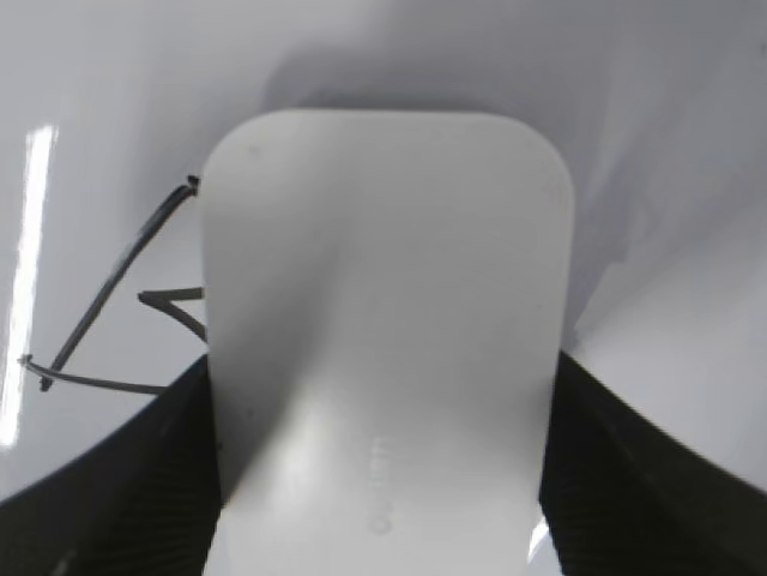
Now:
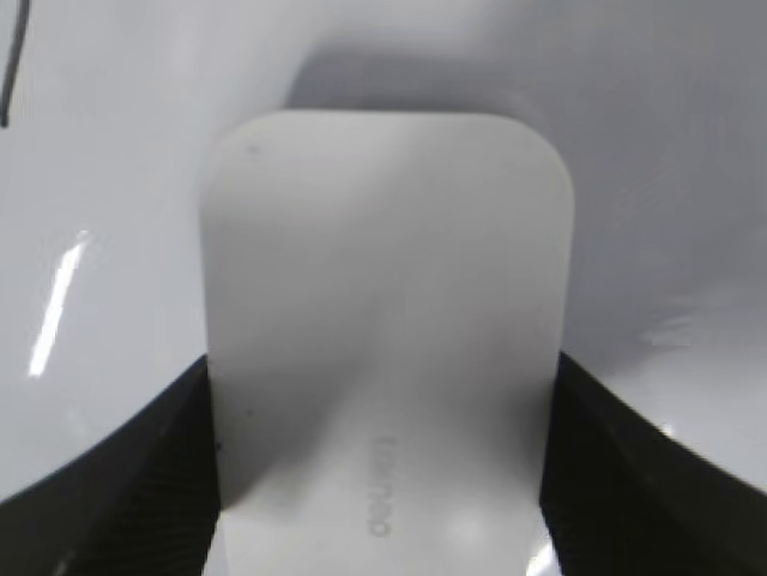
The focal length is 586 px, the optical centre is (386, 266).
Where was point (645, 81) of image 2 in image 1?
[148, 127]
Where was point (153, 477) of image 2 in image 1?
on the gripper
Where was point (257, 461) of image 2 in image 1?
moved
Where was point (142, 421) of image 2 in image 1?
on the gripper
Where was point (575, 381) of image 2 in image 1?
on the gripper
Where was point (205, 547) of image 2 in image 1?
on the gripper
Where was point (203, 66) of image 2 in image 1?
out of view
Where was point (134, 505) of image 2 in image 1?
on the gripper
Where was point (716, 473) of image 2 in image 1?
on the gripper
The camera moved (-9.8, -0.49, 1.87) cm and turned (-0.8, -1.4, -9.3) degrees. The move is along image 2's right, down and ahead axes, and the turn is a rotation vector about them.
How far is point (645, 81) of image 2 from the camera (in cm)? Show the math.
In image 1: (148, 127)
Lens distortion: small
Corrected for the turn = (148, 127) rotated by (0.8, 1.4, 9.3) degrees = (190, 84)
Shift in x = 190 − 645 = -455 px
Pixels from centre = 190 − 386 = -196 px
Depth = (focal length × move right − pixels from centre × move ahead) / shift = (586 × (-9.8) − (-196) × 1.87) / (-455) = (-5742.8 − (-366.52)) / (-455) = -5376.28 / (-455) = 11.8 cm
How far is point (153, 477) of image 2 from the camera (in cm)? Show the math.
In image 1: it moves with the camera, so can't triangulate
Estimated depth ≈ 7.9 cm
